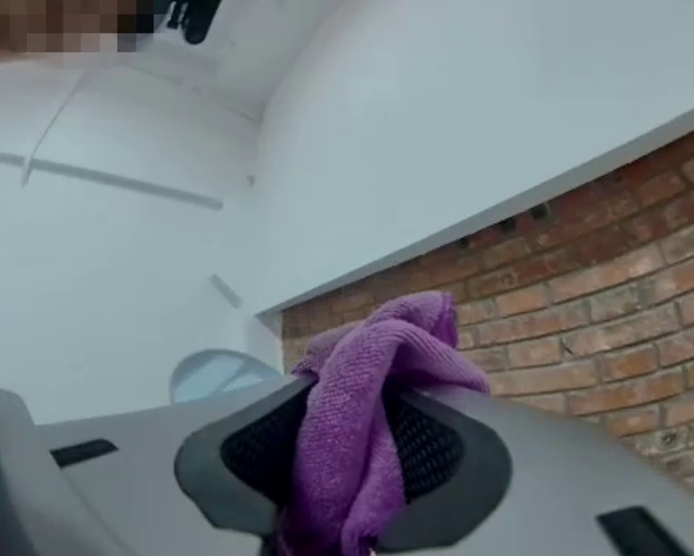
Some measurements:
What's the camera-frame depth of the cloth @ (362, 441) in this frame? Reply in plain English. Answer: About 0.089 m from the camera.
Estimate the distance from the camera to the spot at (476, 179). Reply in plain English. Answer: About 0.413 m from the camera.
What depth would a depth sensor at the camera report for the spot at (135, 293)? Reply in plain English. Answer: 0.927 m.
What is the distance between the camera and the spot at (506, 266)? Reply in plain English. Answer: Maybe 0.490 m.
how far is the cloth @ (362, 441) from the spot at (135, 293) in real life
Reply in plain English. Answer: They're about 1.322 m apart.
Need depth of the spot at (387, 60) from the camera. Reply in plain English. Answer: Maybe 0.634 m.
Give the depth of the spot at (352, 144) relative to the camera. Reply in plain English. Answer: It's about 0.736 m away.
